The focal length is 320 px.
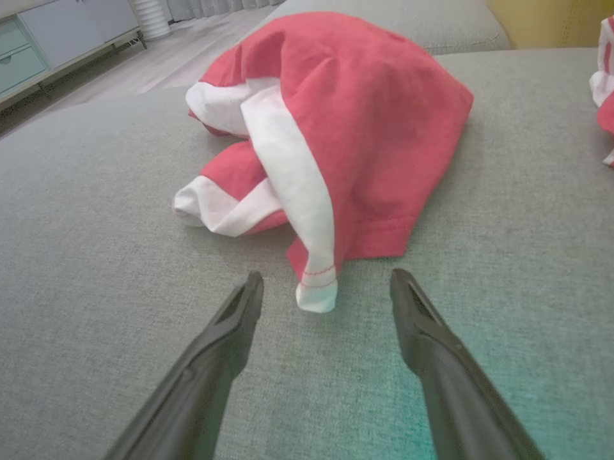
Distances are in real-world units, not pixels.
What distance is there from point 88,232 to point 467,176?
0.803ft

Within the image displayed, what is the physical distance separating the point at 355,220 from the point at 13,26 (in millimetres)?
2652

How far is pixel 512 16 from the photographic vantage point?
0.556 metres

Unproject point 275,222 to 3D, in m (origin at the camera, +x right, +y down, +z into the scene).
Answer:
(-0.015, -0.004, 0.154)

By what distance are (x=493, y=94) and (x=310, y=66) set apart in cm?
17.4

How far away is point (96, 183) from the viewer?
26.2 cm

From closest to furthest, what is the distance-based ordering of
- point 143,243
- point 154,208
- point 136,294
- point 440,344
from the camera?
point 440,344, point 136,294, point 143,243, point 154,208

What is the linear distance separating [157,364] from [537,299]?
0.556ft

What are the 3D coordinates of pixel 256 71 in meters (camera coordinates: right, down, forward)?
(-0.026, -0.081, 0.169)

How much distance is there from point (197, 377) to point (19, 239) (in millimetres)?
249

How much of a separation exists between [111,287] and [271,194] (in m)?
0.108

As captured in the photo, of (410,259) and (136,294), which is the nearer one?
(410,259)

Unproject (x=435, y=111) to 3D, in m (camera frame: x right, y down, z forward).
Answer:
(0.067, -0.062, 0.166)

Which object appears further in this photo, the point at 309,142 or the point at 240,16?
the point at 240,16

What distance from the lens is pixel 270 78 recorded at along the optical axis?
6.55 inches

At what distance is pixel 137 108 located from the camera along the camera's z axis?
0.388 meters

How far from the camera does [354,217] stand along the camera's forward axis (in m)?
0.149

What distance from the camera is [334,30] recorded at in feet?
0.496

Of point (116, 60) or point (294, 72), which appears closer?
point (294, 72)

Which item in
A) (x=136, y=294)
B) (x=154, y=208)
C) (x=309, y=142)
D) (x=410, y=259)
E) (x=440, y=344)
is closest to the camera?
(x=440, y=344)

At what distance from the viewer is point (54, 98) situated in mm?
2180

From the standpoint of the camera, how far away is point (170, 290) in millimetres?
169

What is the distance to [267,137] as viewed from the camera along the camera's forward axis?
5.08 inches
